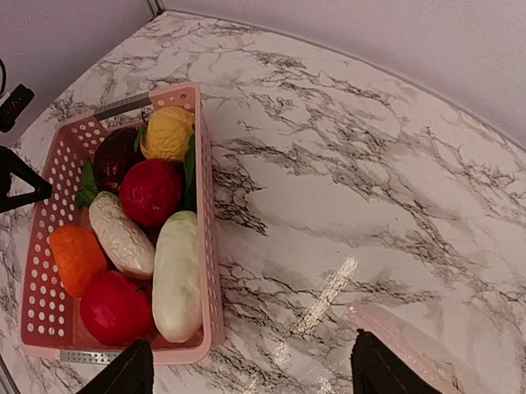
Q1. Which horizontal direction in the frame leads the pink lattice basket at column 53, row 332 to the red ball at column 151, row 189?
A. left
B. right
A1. B.

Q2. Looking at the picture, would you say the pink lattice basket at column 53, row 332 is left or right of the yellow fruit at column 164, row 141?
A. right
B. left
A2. B.

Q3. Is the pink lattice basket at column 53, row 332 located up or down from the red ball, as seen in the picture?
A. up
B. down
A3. B.

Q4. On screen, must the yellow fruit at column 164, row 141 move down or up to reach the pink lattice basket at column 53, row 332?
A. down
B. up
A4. A.

